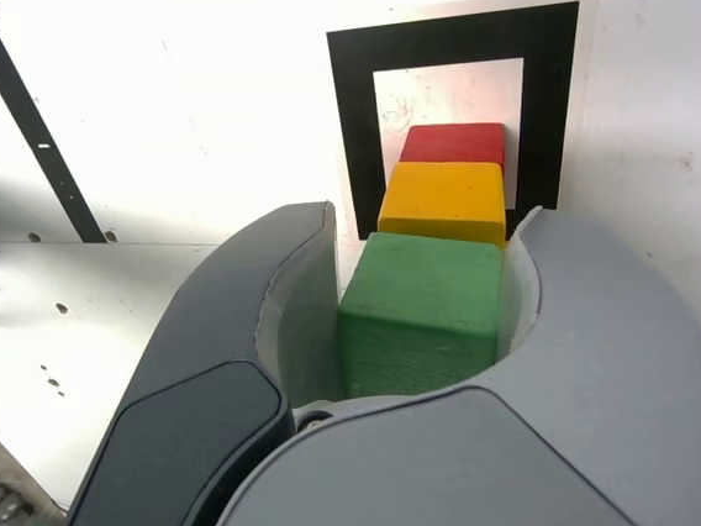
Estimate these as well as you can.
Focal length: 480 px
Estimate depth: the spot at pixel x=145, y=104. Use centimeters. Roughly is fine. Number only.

24

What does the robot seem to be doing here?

It seems to be picking up or placing coloured blocks at a marked square.

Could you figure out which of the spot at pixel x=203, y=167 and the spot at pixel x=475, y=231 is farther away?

spot at pixel x=203, y=167

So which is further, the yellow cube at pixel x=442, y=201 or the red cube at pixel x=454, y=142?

red cube

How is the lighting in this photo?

Bright, with washed-out white areas

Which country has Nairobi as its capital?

Kenya

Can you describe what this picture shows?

Grey gripper fingers surround a green block, with a yellow and a red block lined up beyond it on a white surface marked with a black square outline.

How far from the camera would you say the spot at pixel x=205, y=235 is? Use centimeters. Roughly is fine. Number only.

28

